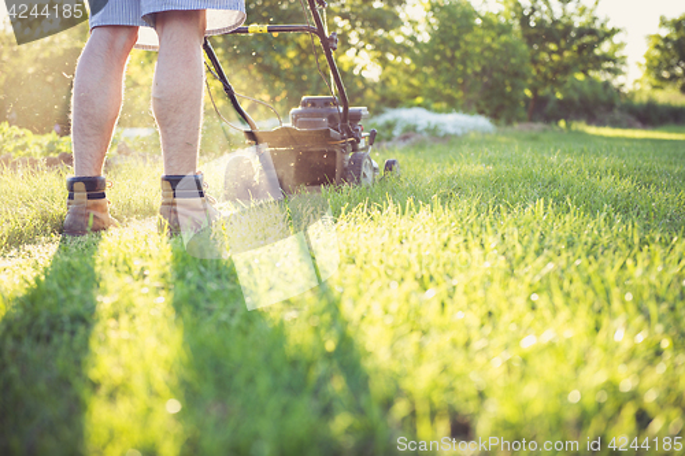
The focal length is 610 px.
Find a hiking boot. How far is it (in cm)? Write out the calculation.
Location: (185, 204)
Opposite edges: (182, 175), (188, 233)
Apparent span = √((188 - 182)² + (233 - 175)²) = 58 px
Physical span ≈ 15.3 cm
Distance from the camera = focal length × physical span / apparent span = 610 × 15.3 / 58 = 160.9 cm
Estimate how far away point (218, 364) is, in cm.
99.5
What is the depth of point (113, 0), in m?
1.624
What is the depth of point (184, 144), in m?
1.607
